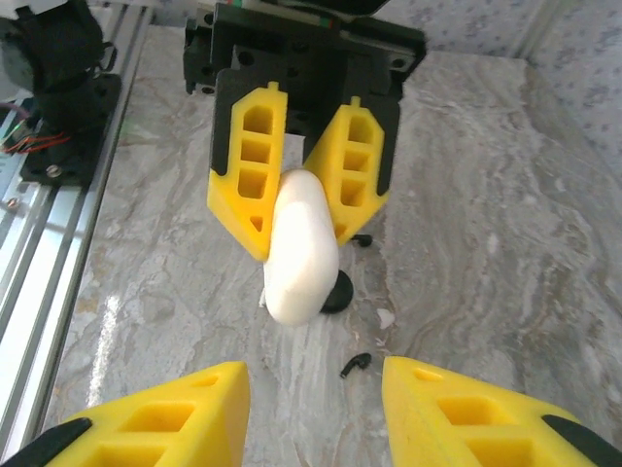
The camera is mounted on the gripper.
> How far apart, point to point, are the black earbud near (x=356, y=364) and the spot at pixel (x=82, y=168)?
0.364 meters
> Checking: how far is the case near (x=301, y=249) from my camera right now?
0.123 meters
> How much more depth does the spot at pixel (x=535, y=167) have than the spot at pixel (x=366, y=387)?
0.217 meters
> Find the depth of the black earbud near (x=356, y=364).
0.345 meters
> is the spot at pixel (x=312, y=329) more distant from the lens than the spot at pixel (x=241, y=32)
yep
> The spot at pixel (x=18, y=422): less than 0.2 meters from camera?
nope
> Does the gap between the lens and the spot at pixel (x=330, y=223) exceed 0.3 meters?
nope
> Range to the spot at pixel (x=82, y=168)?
0.424 meters
